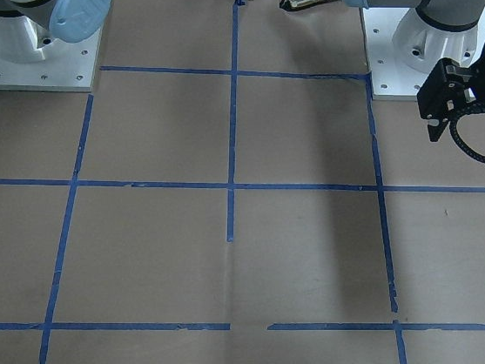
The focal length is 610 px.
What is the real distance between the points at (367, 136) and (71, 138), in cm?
49.3
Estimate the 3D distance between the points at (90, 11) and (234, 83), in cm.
27.4
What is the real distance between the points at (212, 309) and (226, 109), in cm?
36.9
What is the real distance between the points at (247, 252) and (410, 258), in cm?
24.8
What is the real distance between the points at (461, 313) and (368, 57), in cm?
50.8
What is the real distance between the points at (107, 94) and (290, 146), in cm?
33.1
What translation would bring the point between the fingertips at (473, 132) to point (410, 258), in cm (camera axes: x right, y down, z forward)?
-0.4, 14.3, 28.4
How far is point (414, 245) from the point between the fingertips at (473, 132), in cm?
32.1
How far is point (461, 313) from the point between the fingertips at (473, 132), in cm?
33.1
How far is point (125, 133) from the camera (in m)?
1.015
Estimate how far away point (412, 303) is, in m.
0.881
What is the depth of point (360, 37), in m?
1.143
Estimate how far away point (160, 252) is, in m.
0.906
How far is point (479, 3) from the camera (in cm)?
98.8
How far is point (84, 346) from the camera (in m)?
0.831
